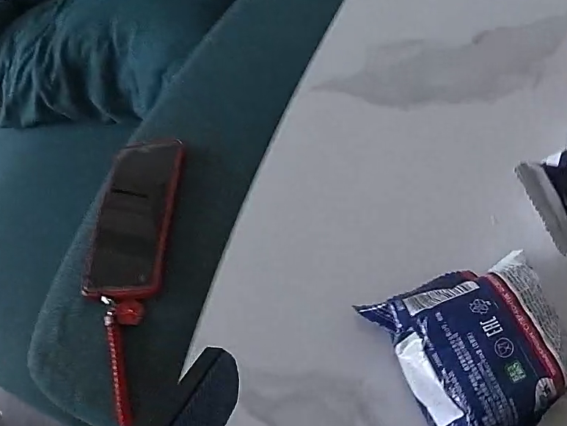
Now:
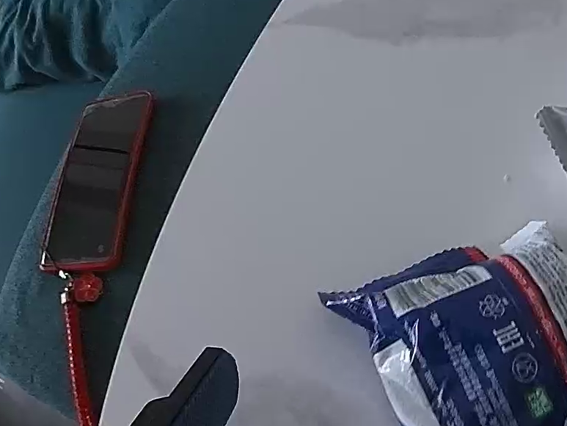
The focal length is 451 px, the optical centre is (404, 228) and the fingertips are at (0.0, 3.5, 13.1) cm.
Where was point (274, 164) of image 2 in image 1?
[311, 210]
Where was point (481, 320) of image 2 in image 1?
[471, 315]
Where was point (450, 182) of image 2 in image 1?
[449, 222]
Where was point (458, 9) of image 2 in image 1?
[454, 76]
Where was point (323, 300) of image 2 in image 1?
[356, 309]
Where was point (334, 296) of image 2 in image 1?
[365, 307]
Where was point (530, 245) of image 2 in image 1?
[509, 266]
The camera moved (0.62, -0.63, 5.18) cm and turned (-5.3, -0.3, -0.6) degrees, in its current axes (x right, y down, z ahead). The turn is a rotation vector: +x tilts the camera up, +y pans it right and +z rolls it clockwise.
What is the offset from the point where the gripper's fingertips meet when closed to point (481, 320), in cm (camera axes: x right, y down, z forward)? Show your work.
Match in image 1: (471, 315)
Lens distortion: small
Without the rotation = (471, 315) rotated by (5.3, 0.3, 0.6) degrees = (472, 273)
Parallax in y = 273 − 320 = -47 px
Pixels from centre = 273 − 228 = 45 px
Depth = (focal length × move down − pixels from centre × move ahead) ÷ parallax = (451 × (-0.63) − 45 × 5.18) ÷ (-47) = (-284.13 − 233.1) ÷ (-47) = -517.23 ÷ (-47) = 11.0 cm
Right of the camera = (x − centre x) × depth ÷ focal length = (481 − 404) × 11.0 ÷ 451 = 1.9 cm
Down from the camera = (y − centre y) × depth ÷ focal length = (320 − 228) × 11.0 ÷ 451 = 2.2 cm
Offset = (right, down, depth) − fingertips = (1.9, 2.2, 11.0) − (0.0, 3.5, 13.1) = (1.9, -1.3, -2.1) cm
Between the fingers? maybe
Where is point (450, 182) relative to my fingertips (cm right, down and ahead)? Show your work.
Match in image 1: (449, 222)
Lens distortion: small
Without the rotation = (449, 222) rotated by (5.3, 0.3, 0.6) degrees = (452, 181)
Parallax in x = 452 − 450 = 2 px, too small to triangulate
Estimated depth ≈ 17.7 cm
Right of the camera = (x − centre x) × depth ÷ focal length = (450 − 404) × 17.7 ÷ 451 = 1.8 cm
Down from the camera = (y − centre y) × depth ÷ focal length = (182 − 228) × 17.7 ÷ 451 = -1.8 cm
Offset = (right, down, depth) − fingertips = (1.8, -1.8, 17.7) − (0.0, 3.5, 13.1) = (1.8, -5.3, 4.6) cm
Between the fingers? no
